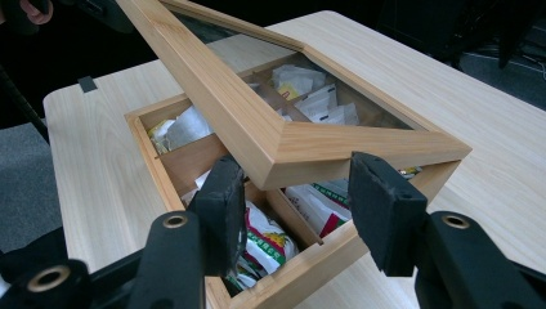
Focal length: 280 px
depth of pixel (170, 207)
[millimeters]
Looks like 211 millimeters.
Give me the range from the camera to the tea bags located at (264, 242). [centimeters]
19.0 centimeters from the camera.
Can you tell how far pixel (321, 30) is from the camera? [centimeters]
That's 57.8 centimeters.
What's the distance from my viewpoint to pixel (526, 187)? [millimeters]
309 millimeters, roughly.
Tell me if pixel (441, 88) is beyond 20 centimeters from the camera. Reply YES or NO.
YES
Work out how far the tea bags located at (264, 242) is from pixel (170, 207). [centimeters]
Roughly 7.7 centimeters in a straight line.
